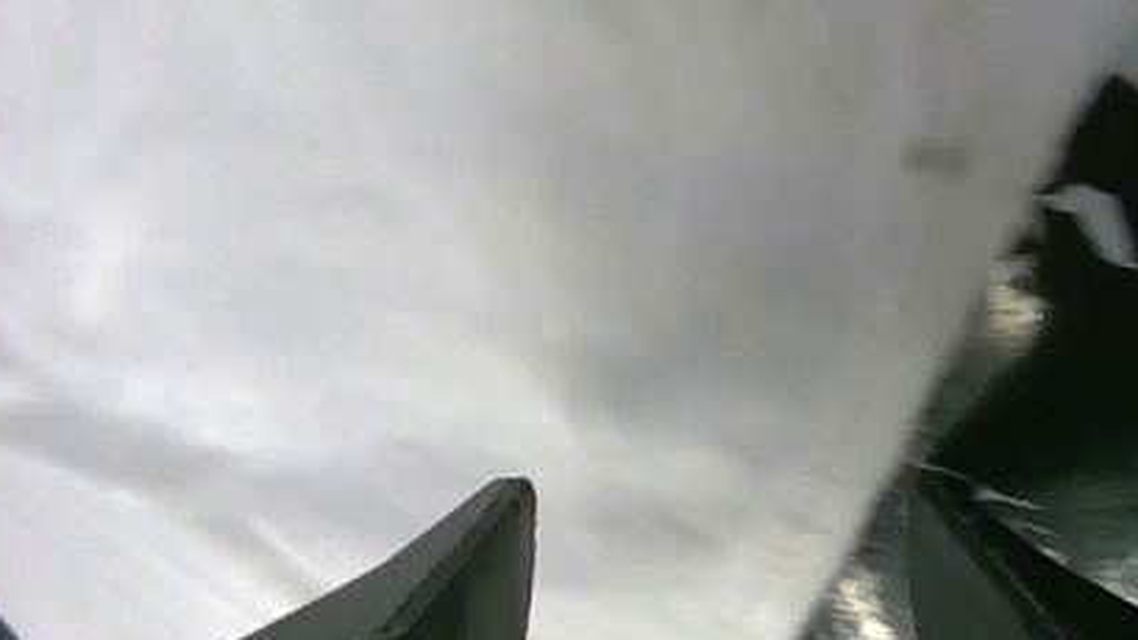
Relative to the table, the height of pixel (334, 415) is 0 centimeters.
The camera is 11 centimeters above the table.
